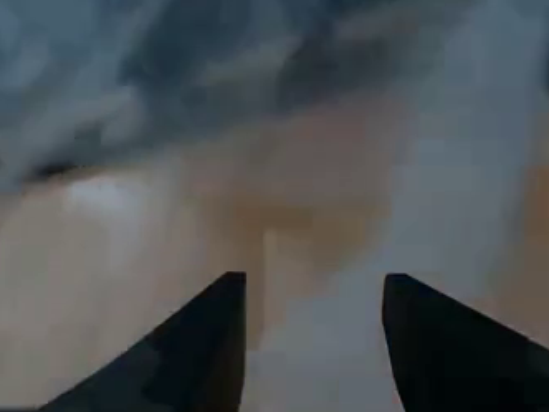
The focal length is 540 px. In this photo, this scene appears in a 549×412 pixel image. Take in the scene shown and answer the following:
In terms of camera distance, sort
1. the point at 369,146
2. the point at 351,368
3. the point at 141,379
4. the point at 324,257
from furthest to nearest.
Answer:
1. the point at 369,146
2. the point at 324,257
3. the point at 351,368
4. the point at 141,379

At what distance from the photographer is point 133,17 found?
559mm

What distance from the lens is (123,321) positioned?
0.411 m

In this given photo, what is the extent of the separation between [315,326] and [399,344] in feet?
0.842

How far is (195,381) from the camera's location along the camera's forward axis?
63 mm

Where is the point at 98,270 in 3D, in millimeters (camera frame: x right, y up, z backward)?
(-156, -57, -470)

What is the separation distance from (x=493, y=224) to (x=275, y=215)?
0.169 metres

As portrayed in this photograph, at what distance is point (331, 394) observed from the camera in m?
0.309

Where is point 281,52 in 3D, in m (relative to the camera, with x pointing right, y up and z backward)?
(0.008, 0.173, -0.601)

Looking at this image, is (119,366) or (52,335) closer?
(119,366)

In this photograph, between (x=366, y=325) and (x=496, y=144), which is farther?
(x=496, y=144)

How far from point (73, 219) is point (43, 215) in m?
0.049

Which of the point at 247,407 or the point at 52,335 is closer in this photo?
the point at 247,407

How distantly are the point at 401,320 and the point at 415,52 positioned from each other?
1.669 ft

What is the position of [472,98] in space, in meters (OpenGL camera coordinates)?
(0.176, 0.096, -0.481)

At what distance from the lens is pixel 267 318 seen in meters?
0.368

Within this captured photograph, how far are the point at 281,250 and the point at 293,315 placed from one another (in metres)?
0.064

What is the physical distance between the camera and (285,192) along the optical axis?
18.32 inches

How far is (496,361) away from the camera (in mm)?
69

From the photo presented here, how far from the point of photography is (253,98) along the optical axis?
58.8cm

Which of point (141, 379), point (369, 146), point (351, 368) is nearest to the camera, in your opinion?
point (141, 379)

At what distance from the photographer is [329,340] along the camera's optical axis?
33.8cm

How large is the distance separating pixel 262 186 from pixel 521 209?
216 mm
